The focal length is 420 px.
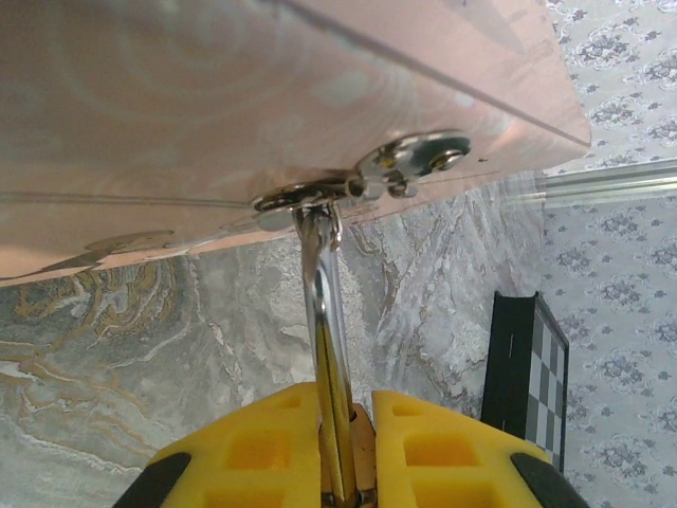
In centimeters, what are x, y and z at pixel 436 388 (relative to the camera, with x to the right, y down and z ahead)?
(7.0, 10.2, 31.4)

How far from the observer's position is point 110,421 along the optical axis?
129 mm

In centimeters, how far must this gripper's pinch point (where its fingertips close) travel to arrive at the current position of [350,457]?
2.7

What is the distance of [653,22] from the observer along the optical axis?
1.488ft

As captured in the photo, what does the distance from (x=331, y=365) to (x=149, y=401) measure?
0.340 feet

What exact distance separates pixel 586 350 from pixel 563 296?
9.1cm

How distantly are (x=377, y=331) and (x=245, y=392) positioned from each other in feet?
0.331

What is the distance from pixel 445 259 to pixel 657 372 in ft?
1.406

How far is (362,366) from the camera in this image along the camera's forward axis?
0.238m

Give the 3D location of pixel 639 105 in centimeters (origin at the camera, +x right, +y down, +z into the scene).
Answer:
(39.8, -20.1, 55.2)

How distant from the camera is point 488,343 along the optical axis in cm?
41.0

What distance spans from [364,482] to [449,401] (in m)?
0.289

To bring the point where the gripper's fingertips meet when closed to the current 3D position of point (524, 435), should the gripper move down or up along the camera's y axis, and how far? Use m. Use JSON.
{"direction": "down", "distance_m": 0.123}

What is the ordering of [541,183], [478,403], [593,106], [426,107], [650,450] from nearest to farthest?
[426,107] < [478,403] < [650,450] < [593,106] < [541,183]

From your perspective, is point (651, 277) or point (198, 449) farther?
point (651, 277)

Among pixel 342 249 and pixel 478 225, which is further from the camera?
pixel 478 225

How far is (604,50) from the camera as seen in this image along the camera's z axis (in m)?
0.494

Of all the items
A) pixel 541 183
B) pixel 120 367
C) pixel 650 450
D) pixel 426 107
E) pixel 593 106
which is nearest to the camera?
pixel 426 107

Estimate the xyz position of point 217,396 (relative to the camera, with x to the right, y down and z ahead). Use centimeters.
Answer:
(-4.9, 5.5, 16.0)

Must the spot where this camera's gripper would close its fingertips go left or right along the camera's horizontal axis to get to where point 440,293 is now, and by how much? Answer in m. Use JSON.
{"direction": "right", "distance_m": 0.075}

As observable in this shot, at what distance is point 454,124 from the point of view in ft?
0.198

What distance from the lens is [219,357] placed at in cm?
16.2

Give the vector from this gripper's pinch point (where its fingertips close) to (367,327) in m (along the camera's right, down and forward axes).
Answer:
(0.013, 0.008, 0.151)

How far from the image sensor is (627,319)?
0.596 meters

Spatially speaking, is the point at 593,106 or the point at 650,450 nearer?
the point at 650,450

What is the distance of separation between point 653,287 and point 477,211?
1.259 ft

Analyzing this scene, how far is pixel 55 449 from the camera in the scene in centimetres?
11.7
